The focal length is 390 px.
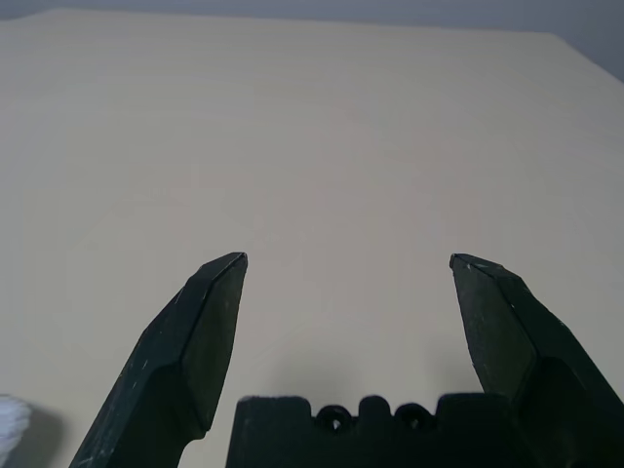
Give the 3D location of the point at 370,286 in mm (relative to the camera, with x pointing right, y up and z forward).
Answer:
(37, -30, 221)

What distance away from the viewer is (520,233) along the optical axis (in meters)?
0.263

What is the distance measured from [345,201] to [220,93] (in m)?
0.260

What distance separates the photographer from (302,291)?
0.217 meters

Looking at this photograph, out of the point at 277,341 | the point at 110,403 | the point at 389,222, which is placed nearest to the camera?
the point at 110,403

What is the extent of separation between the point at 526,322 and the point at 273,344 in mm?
130

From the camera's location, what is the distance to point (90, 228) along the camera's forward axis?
10.05 inches

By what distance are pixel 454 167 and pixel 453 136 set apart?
0.067 meters

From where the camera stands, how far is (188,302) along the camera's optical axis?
0.087 metres

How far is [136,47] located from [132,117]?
10.91 inches

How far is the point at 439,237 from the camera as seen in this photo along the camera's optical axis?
0.845 ft

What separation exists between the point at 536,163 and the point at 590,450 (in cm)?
33.6

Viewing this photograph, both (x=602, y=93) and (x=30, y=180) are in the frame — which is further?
(x=602, y=93)

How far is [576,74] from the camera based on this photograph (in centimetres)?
55.1

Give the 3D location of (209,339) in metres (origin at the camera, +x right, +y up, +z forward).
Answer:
(-0.022, -0.024, 0.088)

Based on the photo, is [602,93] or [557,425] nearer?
[557,425]

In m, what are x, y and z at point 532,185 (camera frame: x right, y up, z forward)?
(0.186, 0.040, 0.312)

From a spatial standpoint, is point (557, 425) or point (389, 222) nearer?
point (557, 425)

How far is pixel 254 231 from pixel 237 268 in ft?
0.494

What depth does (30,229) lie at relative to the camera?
253mm

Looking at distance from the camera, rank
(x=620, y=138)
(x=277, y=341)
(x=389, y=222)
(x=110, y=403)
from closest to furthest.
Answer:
(x=110, y=403) → (x=277, y=341) → (x=389, y=222) → (x=620, y=138)

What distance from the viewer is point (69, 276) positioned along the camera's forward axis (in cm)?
22.1

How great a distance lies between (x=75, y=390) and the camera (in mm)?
167
